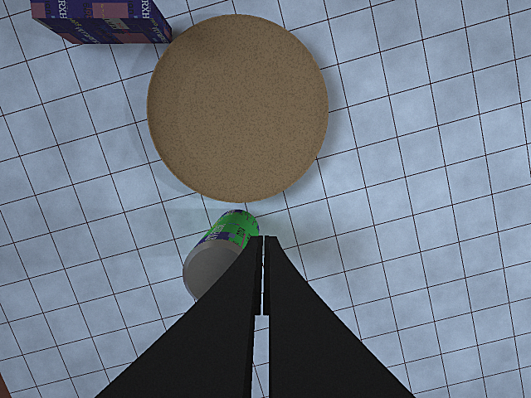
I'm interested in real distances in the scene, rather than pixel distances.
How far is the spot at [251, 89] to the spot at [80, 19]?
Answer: Roughly 17.1 cm
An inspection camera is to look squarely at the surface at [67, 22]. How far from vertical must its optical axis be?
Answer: Roughly 90 degrees
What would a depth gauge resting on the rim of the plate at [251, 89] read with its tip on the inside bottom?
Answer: Roughly 1.2 cm
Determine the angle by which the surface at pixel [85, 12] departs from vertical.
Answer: Roughly 89 degrees
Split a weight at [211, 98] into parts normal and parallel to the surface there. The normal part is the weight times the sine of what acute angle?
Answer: Roughly 90 degrees
